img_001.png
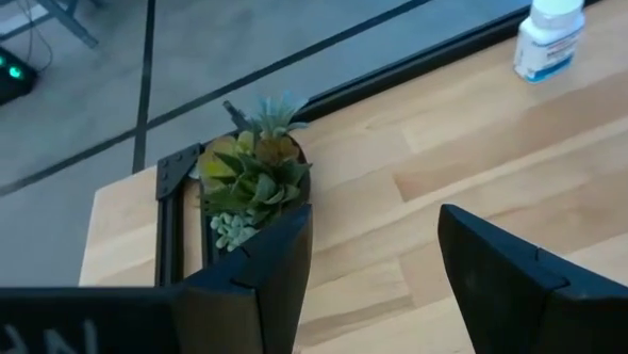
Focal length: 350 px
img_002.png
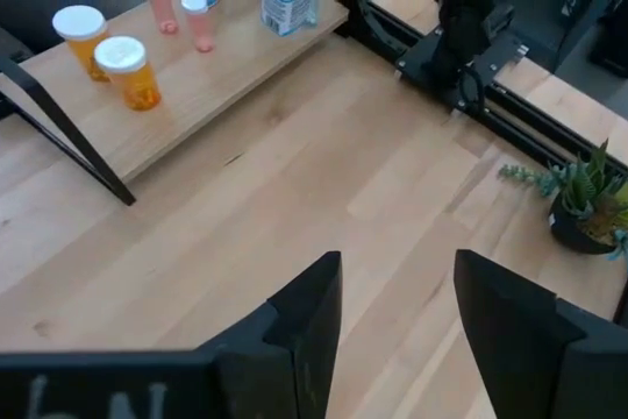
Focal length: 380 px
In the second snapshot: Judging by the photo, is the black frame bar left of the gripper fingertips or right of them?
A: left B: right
A

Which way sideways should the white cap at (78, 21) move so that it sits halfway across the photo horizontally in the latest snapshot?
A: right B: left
A

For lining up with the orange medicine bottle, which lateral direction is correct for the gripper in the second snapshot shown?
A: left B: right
A

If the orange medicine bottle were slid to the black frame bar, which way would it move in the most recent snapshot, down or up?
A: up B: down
B

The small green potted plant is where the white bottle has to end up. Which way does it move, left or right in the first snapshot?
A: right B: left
B

